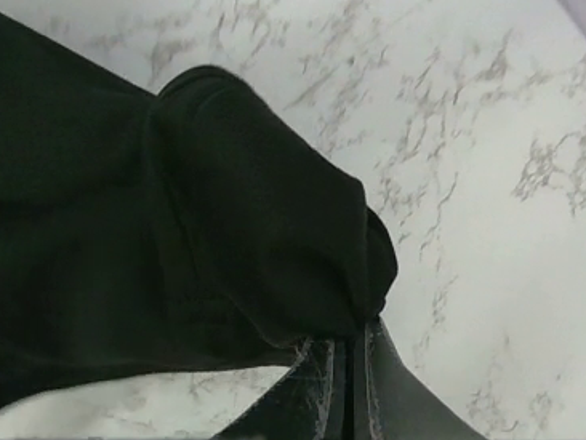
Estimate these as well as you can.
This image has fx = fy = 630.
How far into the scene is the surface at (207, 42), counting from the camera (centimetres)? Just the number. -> 41.4
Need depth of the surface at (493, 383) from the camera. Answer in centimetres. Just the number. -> 42.0
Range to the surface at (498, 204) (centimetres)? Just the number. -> 44.1
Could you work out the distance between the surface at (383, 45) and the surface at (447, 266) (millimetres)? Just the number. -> 161
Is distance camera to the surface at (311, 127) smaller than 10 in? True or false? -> False.
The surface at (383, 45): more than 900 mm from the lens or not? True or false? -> False.
